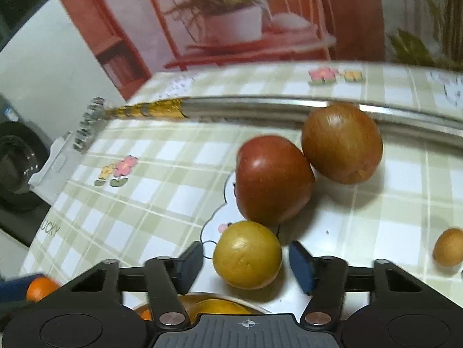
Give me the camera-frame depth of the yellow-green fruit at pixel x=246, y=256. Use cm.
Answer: Close to 14.7 centimeters.
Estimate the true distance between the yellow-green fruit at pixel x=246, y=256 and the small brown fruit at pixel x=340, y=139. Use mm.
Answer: Best guess: 99 millimeters.
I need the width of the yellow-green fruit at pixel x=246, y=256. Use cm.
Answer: About 4.3 centimeters across.
